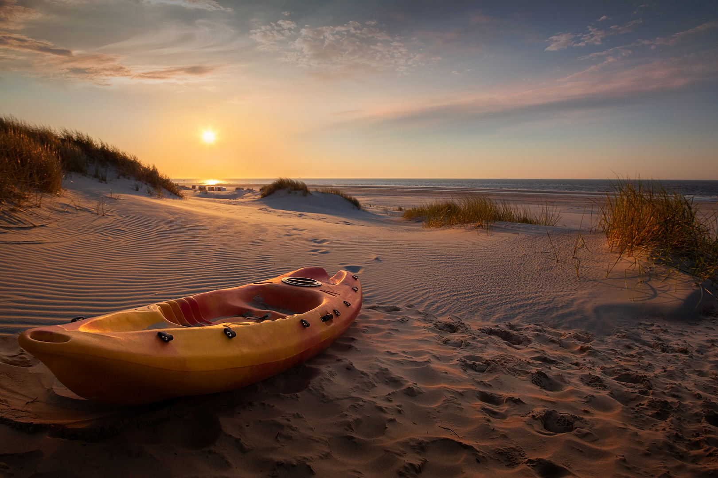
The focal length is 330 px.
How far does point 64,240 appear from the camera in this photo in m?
4.46

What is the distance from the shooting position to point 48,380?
204cm

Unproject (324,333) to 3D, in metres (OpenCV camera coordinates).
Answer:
(-0.28, 0.77, 2.69)

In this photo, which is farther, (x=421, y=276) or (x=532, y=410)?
(x=421, y=276)

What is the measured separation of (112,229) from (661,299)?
7928 mm

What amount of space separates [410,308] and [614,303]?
8.25 ft

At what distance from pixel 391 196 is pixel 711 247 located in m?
23.5

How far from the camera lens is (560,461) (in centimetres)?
174

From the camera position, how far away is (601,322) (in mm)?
3750

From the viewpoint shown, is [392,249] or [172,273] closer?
[172,273]

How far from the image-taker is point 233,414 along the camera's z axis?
6.27 feet

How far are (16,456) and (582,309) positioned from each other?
4905mm

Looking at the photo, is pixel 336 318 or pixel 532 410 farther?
pixel 336 318

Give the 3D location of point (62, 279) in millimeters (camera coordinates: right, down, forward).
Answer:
(-3171, 433, 3523)

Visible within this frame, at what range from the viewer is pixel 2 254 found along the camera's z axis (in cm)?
359

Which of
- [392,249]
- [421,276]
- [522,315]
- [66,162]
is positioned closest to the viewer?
[522,315]

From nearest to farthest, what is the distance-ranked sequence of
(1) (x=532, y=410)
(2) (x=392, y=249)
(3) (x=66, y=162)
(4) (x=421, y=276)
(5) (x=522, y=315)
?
(1) (x=532, y=410) → (5) (x=522, y=315) → (4) (x=421, y=276) → (2) (x=392, y=249) → (3) (x=66, y=162)

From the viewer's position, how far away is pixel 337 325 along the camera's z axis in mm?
2885

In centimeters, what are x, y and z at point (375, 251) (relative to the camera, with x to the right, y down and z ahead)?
(32, 24, 639)

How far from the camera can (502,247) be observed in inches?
242

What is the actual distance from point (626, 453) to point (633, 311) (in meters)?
2.78

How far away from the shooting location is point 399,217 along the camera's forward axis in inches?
552

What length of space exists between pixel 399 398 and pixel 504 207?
28.6ft
